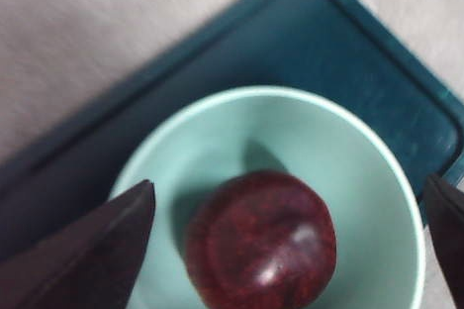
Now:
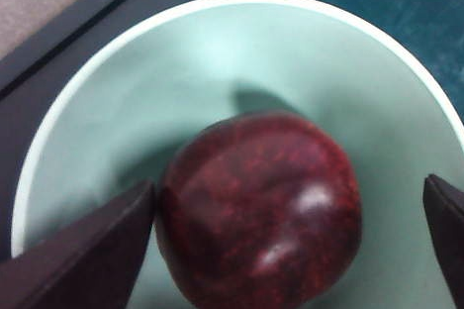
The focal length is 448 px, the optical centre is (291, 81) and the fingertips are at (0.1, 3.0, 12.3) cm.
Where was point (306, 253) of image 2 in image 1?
[299, 271]
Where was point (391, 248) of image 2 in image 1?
[357, 279]
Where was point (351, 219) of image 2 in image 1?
[330, 249]
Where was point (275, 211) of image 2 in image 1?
[280, 240]
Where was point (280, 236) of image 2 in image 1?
[282, 257]
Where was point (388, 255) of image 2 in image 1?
[355, 284]
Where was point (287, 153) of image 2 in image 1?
[287, 200]
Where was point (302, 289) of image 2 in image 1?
[295, 298]
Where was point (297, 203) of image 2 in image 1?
[294, 235]
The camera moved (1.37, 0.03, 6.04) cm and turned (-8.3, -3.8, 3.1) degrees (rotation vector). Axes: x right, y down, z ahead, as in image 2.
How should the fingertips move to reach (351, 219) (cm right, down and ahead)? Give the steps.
In image 1: (330, 249)
Lens distortion: small
Corrected for the turn = (330, 249) rotated by (8.3, 3.8, -3.1) degrees = (365, 176)
Disparity in y = 176 − 219 = -43 px
Pixels from centre = 176 − 81 = 95 px
Depth = (focal length × move down − pixels from centre × move ahead) / disparity = (448 × 0.03 − 95 × 6.04) / (-43) = (13.44 − 573.8) / (-43) = -560.36 / (-43) = 13.0 cm
Right of the camera = (x − centre x) × depth / focal length = (351 − 291) × 13.0 / 448 = 1.7 cm
Down from the camera = (y − centre y) × depth / focal length = (219 − 81) × 13.0 / 448 = 4.0 cm
From the fingertips = (right, down, depth) − fingertips = (1.7, 4.0, 13.0) − (0.1, 3.0, 12.3) = (1.6, 1.0, 0.7) cm
Between the fingers? maybe
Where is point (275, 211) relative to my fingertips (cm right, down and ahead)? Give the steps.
In image 1: (280, 240)
Lens distortion: small
Corrected for the turn = (280, 240) rotated by (8.3, 3.8, -3.1) degrees = (316, 170)
Disparity in x = 316 − 275 = 41 px
Pixels from centre = 316 − 291 = 25 px
Depth = (focal length × move right − pixels from centre × move ahead) / disparity = (448 × 1.37 − 25 × 6.04) / 41 = (613.76 − 151) / 41 = 462.76 / 41 = 11.3 cm
Right of the camera = (x − centre x) × depth / focal length = (275 − 291) × 11.3 / 448 = -0.4 cm
Down from the camera = (y − centre y) × depth / focal length = (211 − 81) × 11.3 / 448 = 3.3 cm
From the fingertips = (right, down, depth) − fingertips = (-0.4, 3.3, 11.3) − (0.1, 3.0, 12.3) = (-0.5, 0.3, -1.0) cm
Between the fingers? yes
